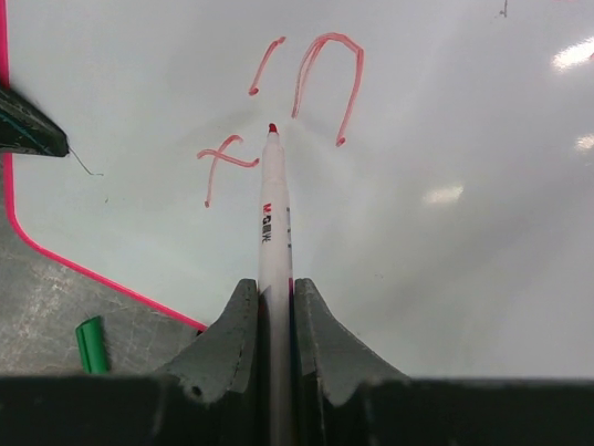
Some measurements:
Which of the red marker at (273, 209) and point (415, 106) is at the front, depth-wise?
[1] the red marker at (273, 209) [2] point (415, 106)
1
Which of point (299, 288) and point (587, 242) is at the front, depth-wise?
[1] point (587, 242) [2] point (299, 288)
2
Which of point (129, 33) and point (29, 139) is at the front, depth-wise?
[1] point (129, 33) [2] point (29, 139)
1
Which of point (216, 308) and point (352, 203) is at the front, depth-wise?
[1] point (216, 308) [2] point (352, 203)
2
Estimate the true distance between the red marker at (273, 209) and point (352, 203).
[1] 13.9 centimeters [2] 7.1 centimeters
2
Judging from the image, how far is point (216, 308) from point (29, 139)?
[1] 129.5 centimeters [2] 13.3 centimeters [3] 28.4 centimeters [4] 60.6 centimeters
2
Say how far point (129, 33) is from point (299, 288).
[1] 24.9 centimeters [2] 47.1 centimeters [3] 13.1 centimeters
3
